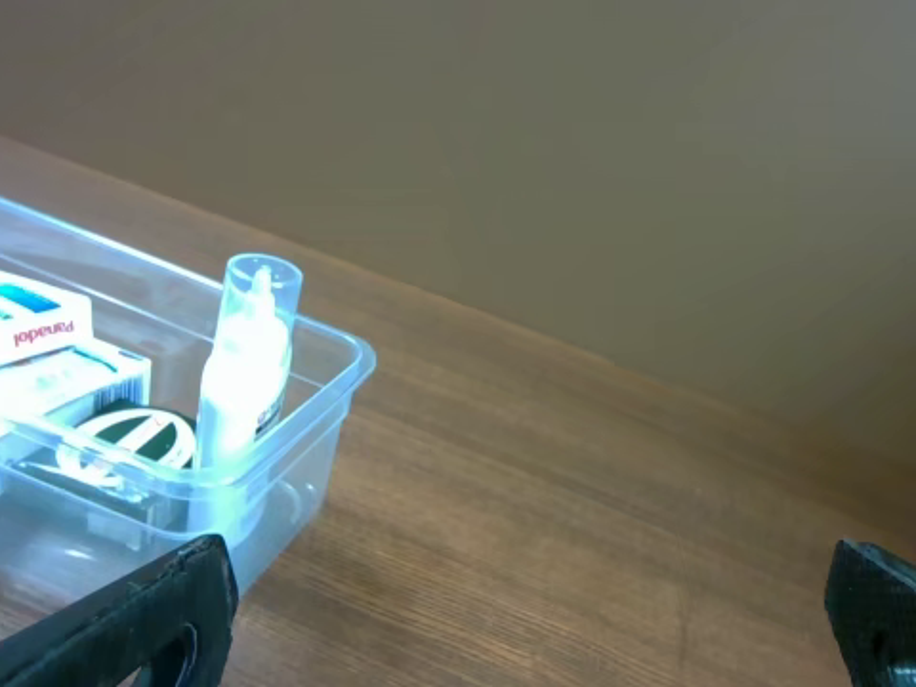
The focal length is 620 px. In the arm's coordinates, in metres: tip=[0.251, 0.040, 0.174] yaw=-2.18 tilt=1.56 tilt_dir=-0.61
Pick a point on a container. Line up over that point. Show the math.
Container: pixel (42, 546)
Spot straight below the gripper: below the picture
Error right in the picture ≈ -0.176 m
Error up in the picture ≈ 0.136 m
Picture right, in the arm's axes = (cos(yaw), sin(yaw)) = (cos(-2.18), sin(-2.18)) = (-0.572, -0.820)
Picture up, in the arm's axes = (-sin(yaw), cos(yaw)) = (0.820, -0.572)
Move = error right * picture right + error up * picture up = -0.176 * (-0.572, -0.820) + 0.136 * (0.820, -0.572) = (0.212, 0.067) m
Target = tip + move = (0.251, 0.040) + (0.212, 0.067) = (0.463, 0.107) m
Length of the move = sqrt(0.212^2 + 0.067^2) = 0.222 m
Lined up to begin with (within 0.02 m)? 0.222 >= 0.02, so no
